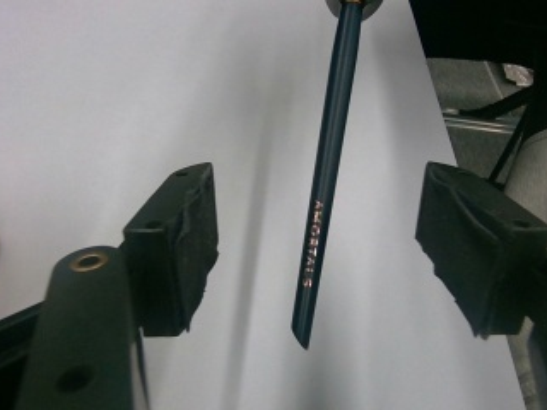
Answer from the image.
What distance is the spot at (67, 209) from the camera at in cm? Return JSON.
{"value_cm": 19.7}
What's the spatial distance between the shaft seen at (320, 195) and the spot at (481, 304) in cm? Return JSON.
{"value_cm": 4.6}
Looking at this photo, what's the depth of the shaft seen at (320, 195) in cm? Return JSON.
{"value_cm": 9.8}
